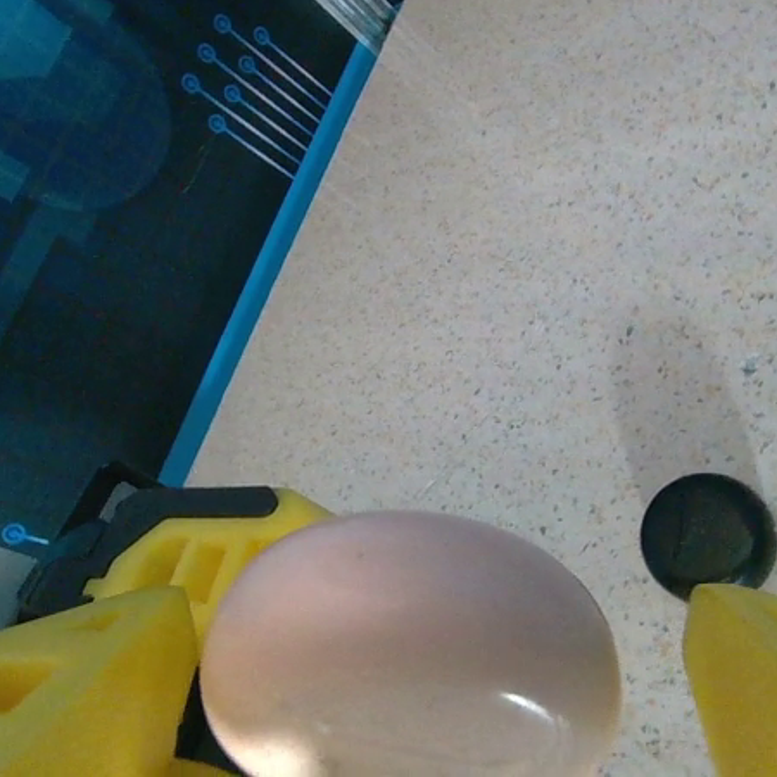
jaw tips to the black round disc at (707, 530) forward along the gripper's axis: 126 mm.
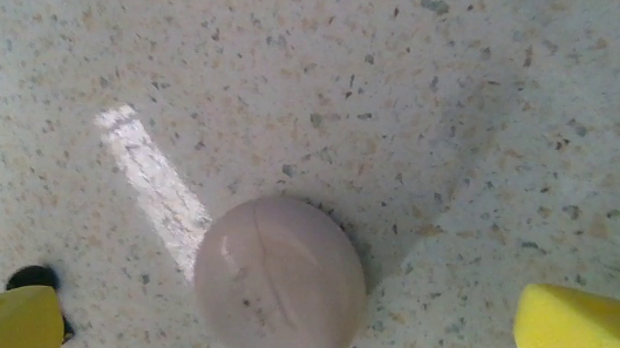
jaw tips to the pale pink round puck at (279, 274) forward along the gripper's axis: 22 mm.
